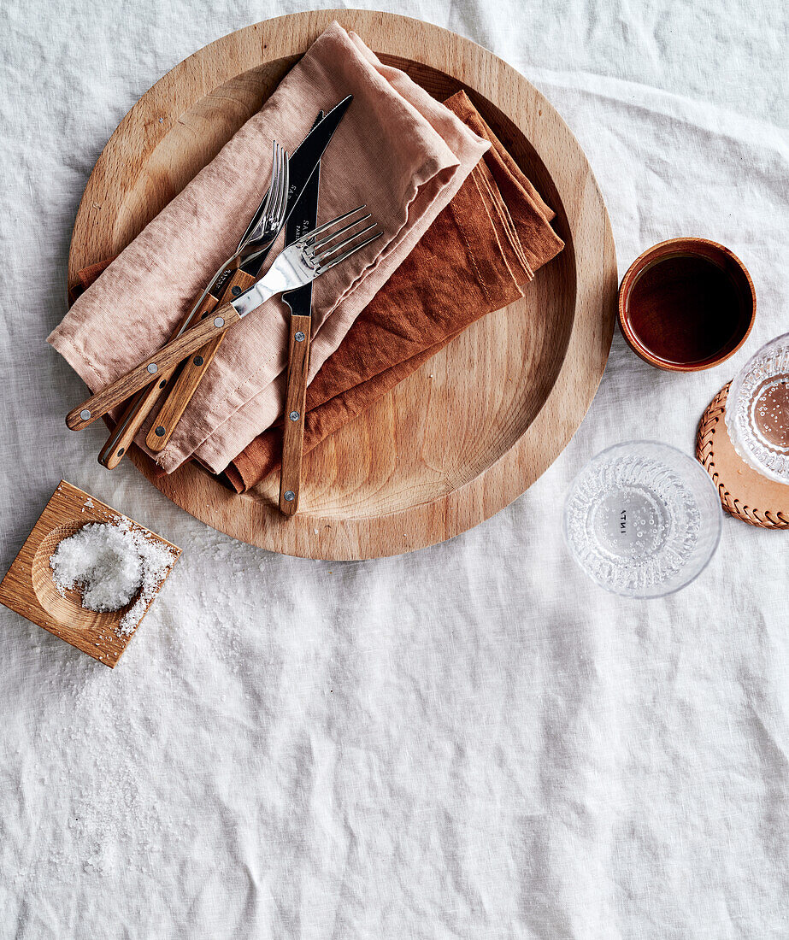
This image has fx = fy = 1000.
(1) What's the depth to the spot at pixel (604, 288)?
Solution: roughly 59.1 centimeters
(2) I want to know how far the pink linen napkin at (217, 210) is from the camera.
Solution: roughly 56.1 centimeters
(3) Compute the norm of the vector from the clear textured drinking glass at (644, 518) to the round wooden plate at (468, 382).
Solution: roughly 13.8 centimeters
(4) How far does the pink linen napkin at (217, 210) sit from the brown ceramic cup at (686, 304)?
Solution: roughly 28.0 centimeters
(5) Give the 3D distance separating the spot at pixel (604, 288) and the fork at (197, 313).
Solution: roughly 23.6 centimeters
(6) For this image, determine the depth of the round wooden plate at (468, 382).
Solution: roughly 60.6 centimeters
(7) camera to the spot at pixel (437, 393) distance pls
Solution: roughly 60.6 centimeters
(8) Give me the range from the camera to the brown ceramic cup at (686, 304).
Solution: roughly 59.7 centimeters
